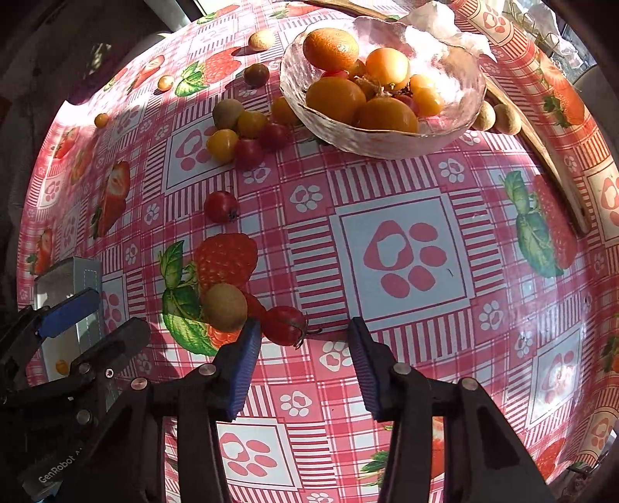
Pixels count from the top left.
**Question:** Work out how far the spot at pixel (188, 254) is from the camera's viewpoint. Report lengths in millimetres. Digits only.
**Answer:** 156

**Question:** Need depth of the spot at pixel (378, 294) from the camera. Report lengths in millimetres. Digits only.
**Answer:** 128

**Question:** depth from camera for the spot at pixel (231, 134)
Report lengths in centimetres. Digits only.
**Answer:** 14.2

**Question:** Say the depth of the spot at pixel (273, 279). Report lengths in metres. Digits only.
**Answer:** 0.141

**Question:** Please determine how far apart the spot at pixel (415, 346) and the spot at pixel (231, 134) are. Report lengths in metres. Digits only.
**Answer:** 0.179

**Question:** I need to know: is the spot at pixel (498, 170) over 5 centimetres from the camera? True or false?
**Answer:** true

